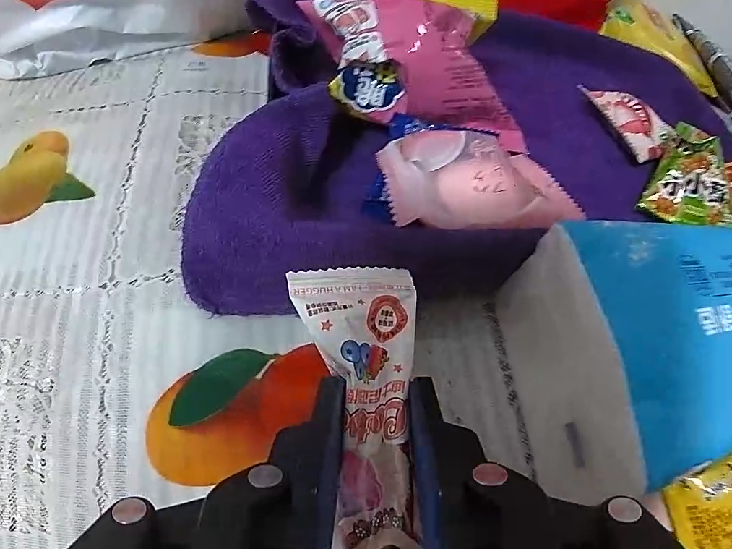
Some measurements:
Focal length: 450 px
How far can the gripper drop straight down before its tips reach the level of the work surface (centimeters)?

1.8 centimeters

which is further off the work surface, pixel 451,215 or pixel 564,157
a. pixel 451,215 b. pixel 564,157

a

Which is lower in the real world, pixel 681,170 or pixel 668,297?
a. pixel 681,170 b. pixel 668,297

a

